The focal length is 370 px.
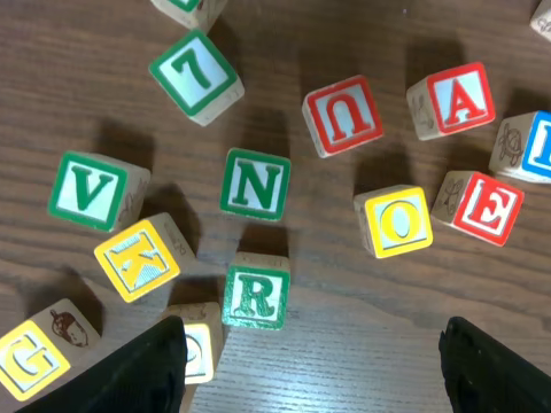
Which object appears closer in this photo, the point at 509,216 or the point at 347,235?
the point at 509,216

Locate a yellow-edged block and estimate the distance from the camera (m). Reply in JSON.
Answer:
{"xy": [200, 345], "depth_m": 0.183}

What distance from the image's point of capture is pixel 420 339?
21.1cm

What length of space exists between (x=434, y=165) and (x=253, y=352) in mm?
148

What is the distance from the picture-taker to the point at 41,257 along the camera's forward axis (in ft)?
0.69

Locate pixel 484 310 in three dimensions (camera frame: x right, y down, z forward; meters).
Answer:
(0.124, 0.062, 0.209)

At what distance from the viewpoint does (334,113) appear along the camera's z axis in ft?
0.56

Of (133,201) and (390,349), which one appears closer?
(133,201)

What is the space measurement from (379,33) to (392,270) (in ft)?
0.43

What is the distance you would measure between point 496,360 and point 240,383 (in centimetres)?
17.9

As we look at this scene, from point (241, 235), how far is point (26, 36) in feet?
0.49

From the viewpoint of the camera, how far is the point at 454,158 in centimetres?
20.2

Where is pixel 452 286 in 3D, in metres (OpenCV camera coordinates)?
(0.103, 0.047, 0.208)

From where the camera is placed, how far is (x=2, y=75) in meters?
0.20

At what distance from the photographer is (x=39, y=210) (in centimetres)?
20.9

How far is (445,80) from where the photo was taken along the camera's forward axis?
16.9cm

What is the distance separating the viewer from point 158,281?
0.18 m
